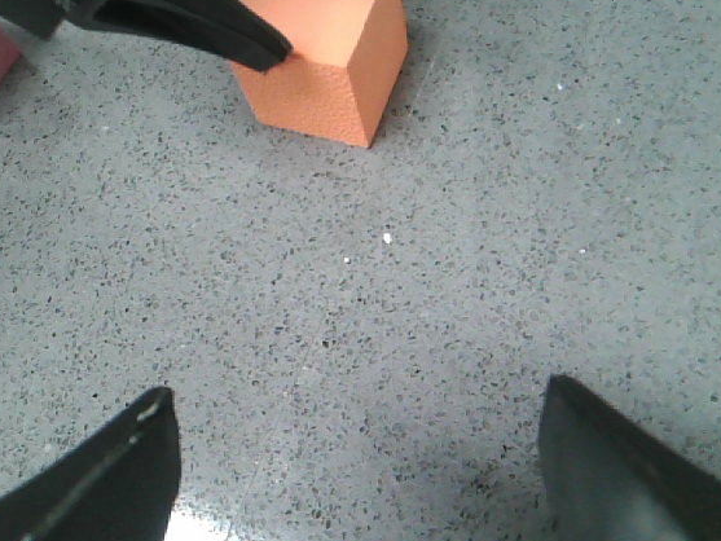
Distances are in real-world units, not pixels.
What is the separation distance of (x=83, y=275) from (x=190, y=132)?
0.290 ft

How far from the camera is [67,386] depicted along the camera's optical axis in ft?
0.929

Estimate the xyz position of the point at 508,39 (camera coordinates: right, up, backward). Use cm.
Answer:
(7.4, 11.6, -32.0)

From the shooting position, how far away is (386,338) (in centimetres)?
27.0

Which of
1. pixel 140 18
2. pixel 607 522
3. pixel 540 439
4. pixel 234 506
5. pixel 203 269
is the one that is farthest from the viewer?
pixel 203 269

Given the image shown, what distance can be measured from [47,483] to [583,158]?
261 mm

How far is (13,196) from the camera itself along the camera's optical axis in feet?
1.074

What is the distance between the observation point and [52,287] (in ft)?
0.995

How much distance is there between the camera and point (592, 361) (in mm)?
254

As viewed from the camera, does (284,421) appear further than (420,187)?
No

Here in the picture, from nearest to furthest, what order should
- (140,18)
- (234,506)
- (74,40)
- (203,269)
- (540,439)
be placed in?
(540,439) < (140,18) < (234,506) < (203,269) < (74,40)

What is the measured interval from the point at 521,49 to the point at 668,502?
28.0 centimetres

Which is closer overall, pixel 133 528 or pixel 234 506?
pixel 133 528

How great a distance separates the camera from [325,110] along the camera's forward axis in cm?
28.9

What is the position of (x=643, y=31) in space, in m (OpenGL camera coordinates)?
(0.137, 0.116, -0.310)

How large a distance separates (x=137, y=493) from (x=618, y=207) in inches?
9.43

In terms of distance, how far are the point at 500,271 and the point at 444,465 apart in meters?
0.084

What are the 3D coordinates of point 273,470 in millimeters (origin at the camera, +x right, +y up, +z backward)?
(-35, -80, -257)

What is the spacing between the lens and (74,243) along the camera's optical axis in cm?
31.1

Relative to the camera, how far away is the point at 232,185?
0.311 metres

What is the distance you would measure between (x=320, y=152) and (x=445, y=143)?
0.200ft

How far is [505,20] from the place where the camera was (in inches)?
12.79

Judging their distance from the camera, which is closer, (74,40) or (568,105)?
(568,105)
